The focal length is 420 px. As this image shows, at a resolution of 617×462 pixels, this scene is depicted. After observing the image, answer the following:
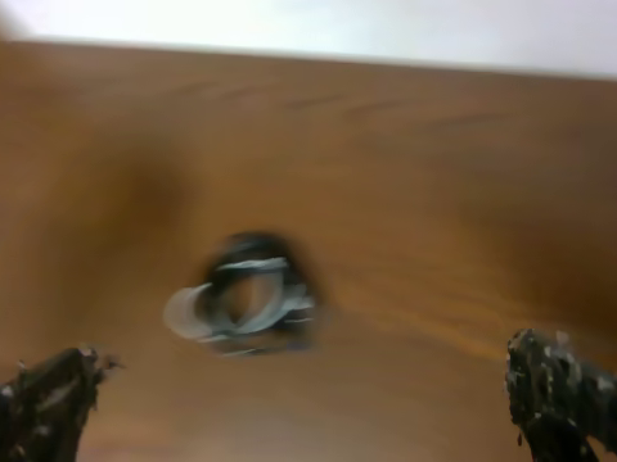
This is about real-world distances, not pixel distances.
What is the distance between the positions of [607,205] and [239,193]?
15.55 inches

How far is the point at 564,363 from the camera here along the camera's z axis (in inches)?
3.10

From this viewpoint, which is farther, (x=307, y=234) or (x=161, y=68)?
(x=161, y=68)

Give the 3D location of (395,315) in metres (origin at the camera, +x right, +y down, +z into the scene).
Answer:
(0.085, 0.082, 0.413)

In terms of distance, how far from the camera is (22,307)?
50.9cm

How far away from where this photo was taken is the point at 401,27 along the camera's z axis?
0.518m

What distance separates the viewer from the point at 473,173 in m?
0.468

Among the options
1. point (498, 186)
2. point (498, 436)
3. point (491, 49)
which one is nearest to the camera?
point (498, 436)

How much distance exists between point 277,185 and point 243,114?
0.138 meters

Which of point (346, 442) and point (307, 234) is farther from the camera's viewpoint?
point (307, 234)

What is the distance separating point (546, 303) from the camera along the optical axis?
0.390 m

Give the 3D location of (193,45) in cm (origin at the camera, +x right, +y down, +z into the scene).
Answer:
(-19.1, -30.8, 67.9)

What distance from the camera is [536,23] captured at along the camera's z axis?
1.498 ft

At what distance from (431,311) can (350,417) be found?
0.125 metres

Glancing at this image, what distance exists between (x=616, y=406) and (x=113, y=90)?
29.99 inches

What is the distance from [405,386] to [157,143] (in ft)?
1.513

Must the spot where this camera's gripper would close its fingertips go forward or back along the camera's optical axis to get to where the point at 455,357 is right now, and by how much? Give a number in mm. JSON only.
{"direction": "forward", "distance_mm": 290}

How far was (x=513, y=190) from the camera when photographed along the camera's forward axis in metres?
0.449

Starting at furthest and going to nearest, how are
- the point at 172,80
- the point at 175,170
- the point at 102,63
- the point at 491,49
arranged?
the point at 102,63
the point at 172,80
the point at 175,170
the point at 491,49

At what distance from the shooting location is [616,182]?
430 millimetres

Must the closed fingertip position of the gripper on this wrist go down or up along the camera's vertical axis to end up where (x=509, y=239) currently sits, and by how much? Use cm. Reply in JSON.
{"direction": "up", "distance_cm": 2.6}

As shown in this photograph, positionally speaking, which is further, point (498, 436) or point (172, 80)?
point (172, 80)

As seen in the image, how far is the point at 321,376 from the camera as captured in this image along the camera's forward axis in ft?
1.312

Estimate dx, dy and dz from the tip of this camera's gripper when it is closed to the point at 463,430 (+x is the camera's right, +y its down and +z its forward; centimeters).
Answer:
(13.5, 13.4, 26.2)

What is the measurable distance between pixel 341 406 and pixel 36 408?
34.6 centimetres

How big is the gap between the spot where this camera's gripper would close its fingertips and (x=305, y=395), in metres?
0.324

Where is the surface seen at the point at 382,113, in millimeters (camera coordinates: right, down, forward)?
(94, -150, 535)
